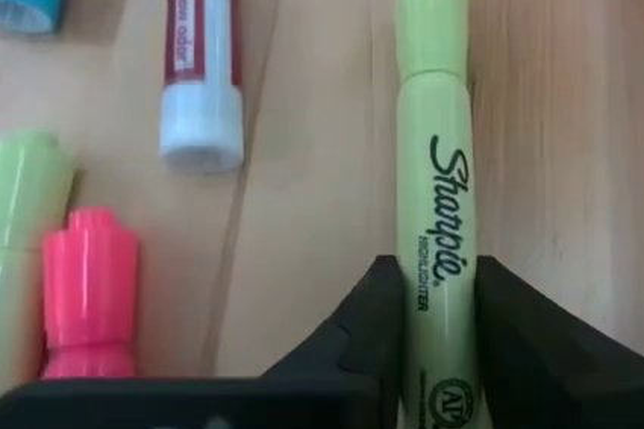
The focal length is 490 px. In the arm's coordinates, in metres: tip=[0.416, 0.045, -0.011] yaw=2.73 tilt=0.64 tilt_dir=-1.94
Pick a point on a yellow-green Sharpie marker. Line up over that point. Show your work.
Yellow-green Sharpie marker: at (434, 175)
Spot straight below the gripper: (436, 273)
Offset right in the image ≈ -0.001 m
Offset up in the image ≈ 0.017 m
Image right, in the arm's axes = (cos(yaw), sin(yaw)) = (cos(2.73), sin(2.73)) = (-0.916, 0.400)
Image up, in the arm's axes = (-sin(yaw), cos(yaw)) = (-0.400, -0.916)
Move = offset right · image right + offset up · image up = -0.001 · (-0.916, 0.400) + 0.017 · (-0.400, -0.916) = (-0.006, -0.016) m
New position = tip + move = (0.416, 0.045) + (-0.006, -0.016) = (0.410, 0.029) m
Distance to move = √((-0.006)² + (-0.016)²) = 0.017 m
Lined up to begin with (within 0.02 m)? 0.017 < 0.02, so yes
